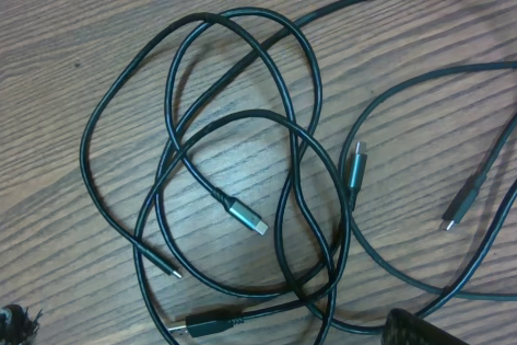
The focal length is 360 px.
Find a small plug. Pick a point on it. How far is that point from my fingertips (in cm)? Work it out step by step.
Where the fingertips would meet: at (211, 325), depth ~ 9.5 cm
Small plug: at (463, 198), depth ~ 21.7 cm
Forward = object depth - fingertip depth = 21.7 - 9.5 = 12.2 cm
Right of the fingertips ~ 15.5 cm
Down from the fingertips ~ -3.3 cm
Total distance = sqrt(forward**2 + right**2 + down**2) = sqrt(12.2**2 + 15.5**2 + (-3.3)**2) = 20.0 cm
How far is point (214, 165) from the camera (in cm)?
24.2
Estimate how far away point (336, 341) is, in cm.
22.7
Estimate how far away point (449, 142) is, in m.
0.225
